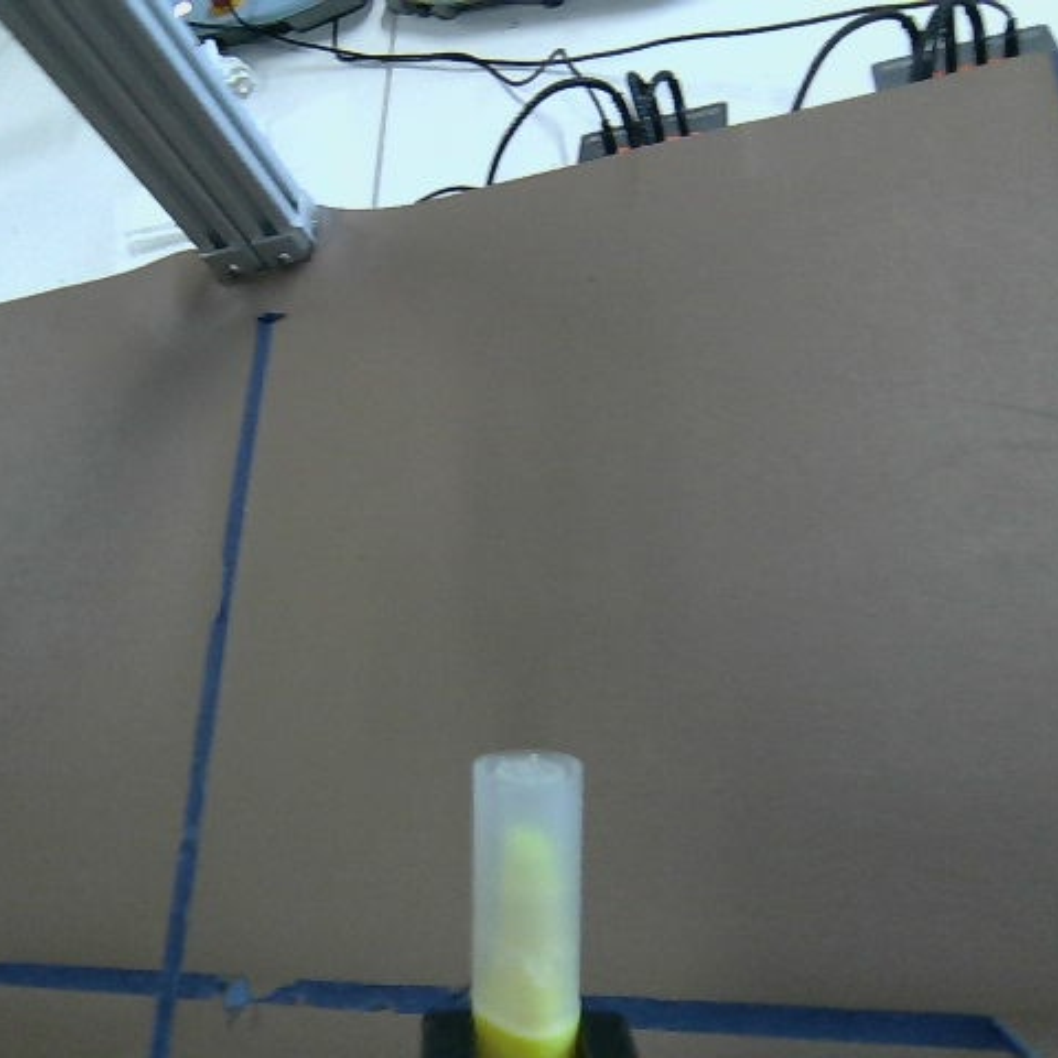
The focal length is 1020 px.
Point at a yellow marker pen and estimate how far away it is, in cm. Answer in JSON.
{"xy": [525, 792], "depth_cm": 14.1}
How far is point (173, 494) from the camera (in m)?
0.543
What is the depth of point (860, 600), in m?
0.386
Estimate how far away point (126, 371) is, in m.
0.598
